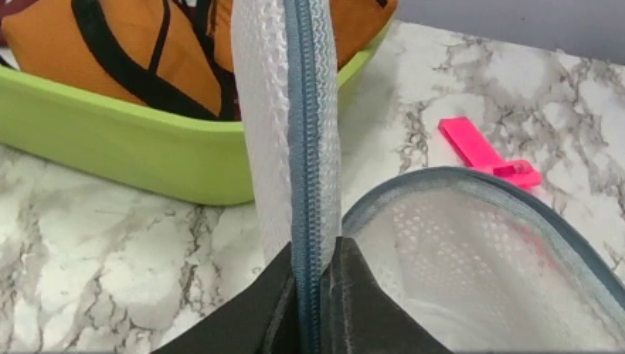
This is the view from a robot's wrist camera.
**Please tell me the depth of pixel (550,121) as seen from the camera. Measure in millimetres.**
504 mm

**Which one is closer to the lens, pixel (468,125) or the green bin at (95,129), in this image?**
the green bin at (95,129)

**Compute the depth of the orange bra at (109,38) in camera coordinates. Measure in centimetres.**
35.1 cm

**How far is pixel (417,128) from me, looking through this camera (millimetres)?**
478 mm

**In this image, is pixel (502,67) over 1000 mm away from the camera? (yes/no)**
no

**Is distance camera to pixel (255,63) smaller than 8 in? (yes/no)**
yes

